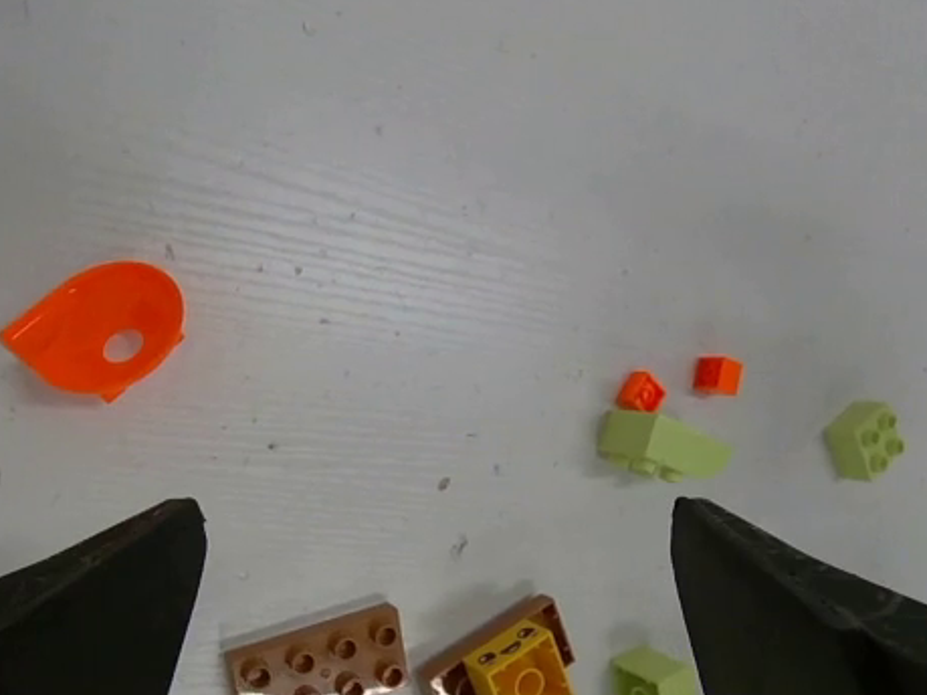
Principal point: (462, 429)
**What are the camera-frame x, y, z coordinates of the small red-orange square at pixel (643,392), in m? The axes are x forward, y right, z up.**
(0.351, 0.080, 0.016)

